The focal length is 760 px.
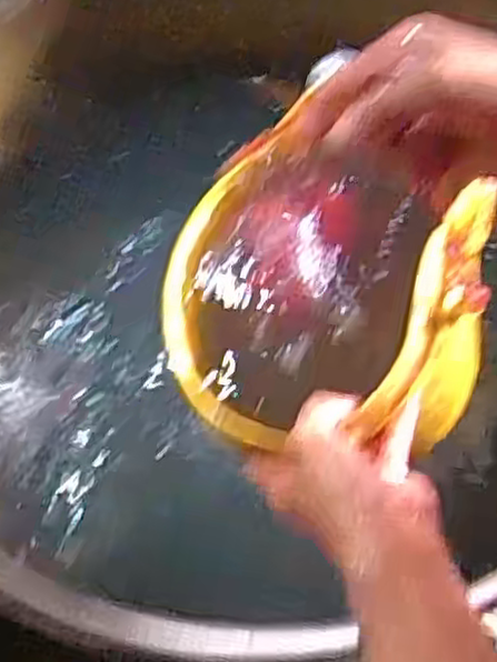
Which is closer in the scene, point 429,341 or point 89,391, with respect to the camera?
point 429,341

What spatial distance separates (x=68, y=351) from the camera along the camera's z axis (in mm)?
877

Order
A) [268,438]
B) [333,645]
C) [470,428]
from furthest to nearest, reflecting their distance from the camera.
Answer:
[470,428], [333,645], [268,438]

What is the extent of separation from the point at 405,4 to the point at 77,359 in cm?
60.0

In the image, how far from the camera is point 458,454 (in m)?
0.831

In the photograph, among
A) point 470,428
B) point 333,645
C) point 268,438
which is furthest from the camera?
point 470,428

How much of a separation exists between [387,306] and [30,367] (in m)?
0.482

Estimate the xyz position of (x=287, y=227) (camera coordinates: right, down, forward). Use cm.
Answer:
(2.7, -7.3, 53.0)

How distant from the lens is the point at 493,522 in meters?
0.837

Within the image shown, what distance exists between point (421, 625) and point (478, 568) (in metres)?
0.494

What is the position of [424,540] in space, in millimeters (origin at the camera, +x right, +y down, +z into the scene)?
(89, 103, 409)

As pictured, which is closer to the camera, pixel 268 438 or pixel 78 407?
pixel 268 438

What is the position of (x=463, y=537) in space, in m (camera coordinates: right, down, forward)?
(0.224, 0.209, 0.841)

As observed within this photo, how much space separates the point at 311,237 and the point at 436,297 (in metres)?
0.095

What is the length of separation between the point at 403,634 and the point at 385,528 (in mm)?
46

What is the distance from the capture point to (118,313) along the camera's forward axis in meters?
0.898

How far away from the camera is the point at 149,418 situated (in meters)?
0.885

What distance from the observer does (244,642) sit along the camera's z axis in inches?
21.94

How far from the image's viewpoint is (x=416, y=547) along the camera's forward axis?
0.404 meters

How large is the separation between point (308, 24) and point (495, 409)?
538mm

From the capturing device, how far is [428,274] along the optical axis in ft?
1.615

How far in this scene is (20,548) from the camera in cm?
82.6

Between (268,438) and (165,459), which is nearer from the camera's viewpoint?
(268,438)
